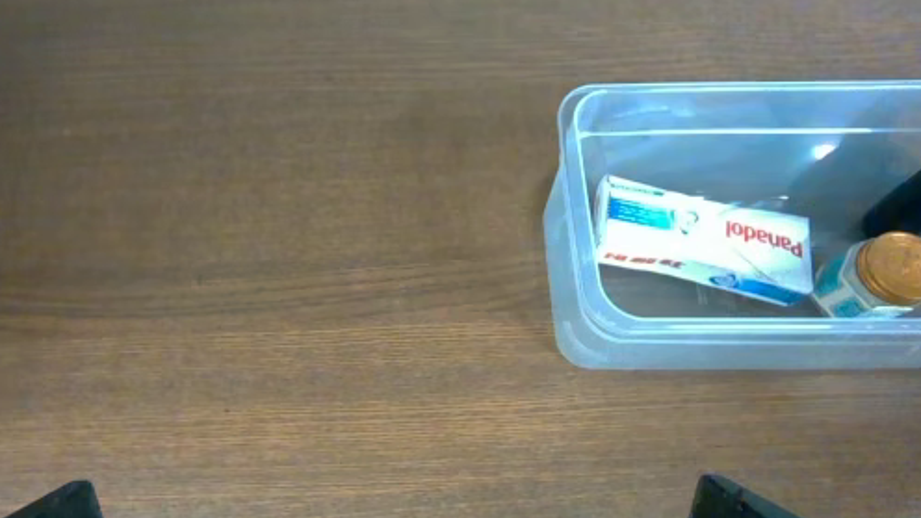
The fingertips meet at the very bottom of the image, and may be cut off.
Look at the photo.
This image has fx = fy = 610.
1. Tell me the along-axis distance from the gripper's tips to the small jar near (888, 275).
Approx. 21.7 cm
2. Tell me if the small jar near (888, 275) is further right than the fingers. Reply YES or NO.
YES
